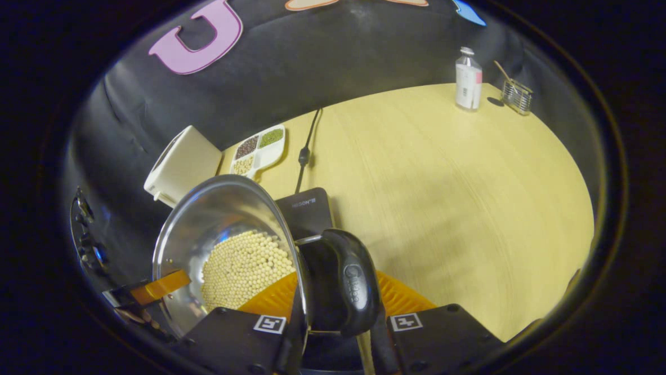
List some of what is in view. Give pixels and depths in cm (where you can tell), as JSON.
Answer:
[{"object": "cooktop", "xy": [306, 209], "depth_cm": 22.1}, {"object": "power cable", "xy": [305, 150]}, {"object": "wire holder", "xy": [517, 95]}, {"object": "pot", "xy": [209, 223], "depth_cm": 21.0}, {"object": "small bottle", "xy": [468, 79]}]

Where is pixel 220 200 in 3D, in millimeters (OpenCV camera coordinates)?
(-140, 17, 194)

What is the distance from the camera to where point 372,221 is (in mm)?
243

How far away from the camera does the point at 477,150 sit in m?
0.245

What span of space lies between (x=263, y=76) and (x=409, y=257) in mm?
510

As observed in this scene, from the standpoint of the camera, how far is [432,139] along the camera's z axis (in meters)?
0.290

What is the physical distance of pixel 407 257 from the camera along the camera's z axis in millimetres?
198

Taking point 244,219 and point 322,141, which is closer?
point 244,219

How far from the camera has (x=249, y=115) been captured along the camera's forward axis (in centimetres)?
43.8

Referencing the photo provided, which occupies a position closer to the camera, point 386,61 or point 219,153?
point 386,61

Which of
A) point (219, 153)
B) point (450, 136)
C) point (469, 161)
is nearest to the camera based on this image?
point (469, 161)

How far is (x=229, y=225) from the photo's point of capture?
0.711 feet

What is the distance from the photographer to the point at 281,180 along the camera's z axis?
343mm

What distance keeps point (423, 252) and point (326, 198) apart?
0.484 feet

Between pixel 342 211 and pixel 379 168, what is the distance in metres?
0.103

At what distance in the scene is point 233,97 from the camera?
0.374 m

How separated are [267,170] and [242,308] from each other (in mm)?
339

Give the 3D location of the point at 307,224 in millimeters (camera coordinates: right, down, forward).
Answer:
(-31, 49, 209)
